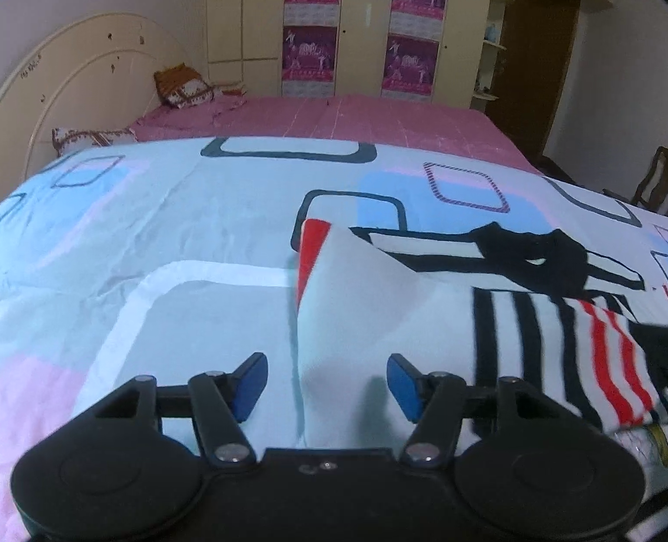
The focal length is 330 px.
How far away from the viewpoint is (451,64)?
1.977 meters

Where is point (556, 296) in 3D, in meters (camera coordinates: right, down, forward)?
(0.205, 0.021, 0.247)

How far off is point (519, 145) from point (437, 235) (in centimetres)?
334.2

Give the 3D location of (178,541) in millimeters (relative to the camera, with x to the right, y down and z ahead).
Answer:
(-24, 42, 32)

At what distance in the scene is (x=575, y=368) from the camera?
17.4 cm

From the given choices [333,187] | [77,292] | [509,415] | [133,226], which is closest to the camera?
[509,415]

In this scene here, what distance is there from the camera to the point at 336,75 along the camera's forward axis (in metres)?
2.079

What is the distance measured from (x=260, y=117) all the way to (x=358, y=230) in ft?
4.535

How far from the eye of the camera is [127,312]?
0.668 ft

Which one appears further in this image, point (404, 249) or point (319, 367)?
point (404, 249)

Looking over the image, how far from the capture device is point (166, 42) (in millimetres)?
1304

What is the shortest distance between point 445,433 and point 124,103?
1633mm

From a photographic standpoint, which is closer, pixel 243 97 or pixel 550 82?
pixel 243 97

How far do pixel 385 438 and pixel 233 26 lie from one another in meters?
2.584

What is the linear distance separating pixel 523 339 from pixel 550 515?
0.187 meters

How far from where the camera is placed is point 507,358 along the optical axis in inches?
7.23

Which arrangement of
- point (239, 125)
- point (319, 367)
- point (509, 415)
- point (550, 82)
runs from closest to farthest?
point (509, 415) → point (319, 367) → point (239, 125) → point (550, 82)

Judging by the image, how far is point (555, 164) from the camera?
107.84 inches

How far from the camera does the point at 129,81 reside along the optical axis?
3.578 ft

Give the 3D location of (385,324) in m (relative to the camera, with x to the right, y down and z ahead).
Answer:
(0.033, 0.034, 0.204)

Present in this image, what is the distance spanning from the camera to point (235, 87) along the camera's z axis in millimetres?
2065

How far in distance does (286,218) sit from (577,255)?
322 mm

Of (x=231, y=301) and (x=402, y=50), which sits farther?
(x=402, y=50)
